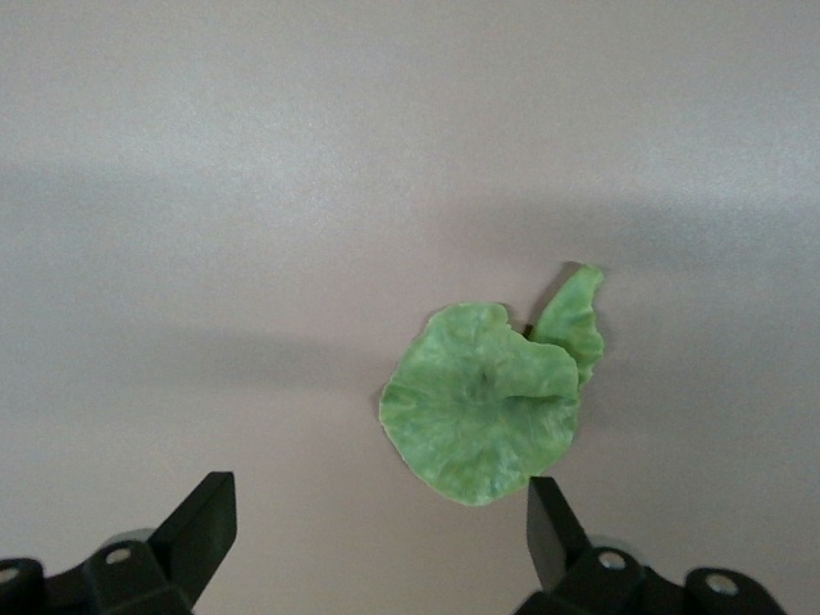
Lining up the fingers on the crinkled green lettuce at (479, 402) means moving them 47 mm to the right and 2 mm up.
In the pointing direction, the distance still to close between the jaws and the crinkled green lettuce at (479, 402) is 114 mm.
